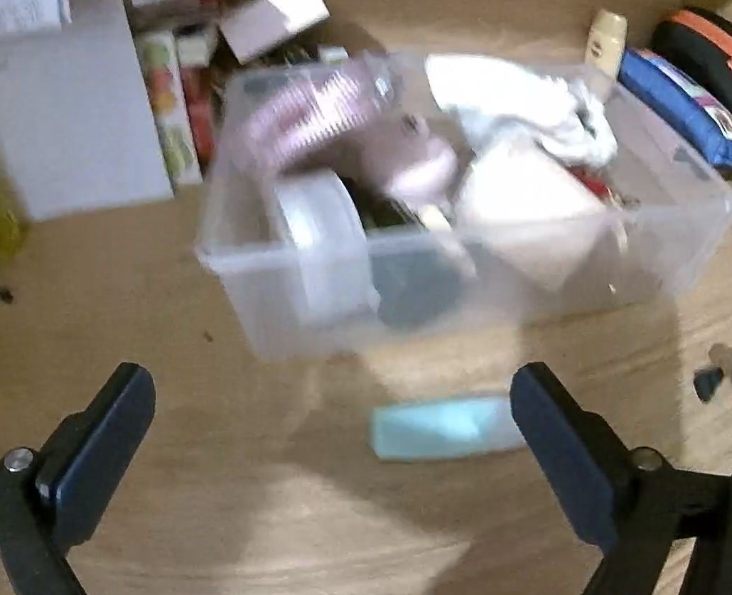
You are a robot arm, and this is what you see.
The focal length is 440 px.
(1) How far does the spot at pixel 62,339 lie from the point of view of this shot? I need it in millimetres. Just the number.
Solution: 195
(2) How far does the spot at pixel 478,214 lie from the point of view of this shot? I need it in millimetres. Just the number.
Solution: 198
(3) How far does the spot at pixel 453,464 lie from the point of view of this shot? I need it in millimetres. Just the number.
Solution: 168
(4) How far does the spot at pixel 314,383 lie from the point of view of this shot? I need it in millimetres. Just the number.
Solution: 191
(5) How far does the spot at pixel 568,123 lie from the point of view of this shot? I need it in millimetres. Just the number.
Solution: 187
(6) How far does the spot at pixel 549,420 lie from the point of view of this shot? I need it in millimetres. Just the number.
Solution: 89
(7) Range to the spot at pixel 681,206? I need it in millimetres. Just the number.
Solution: 159
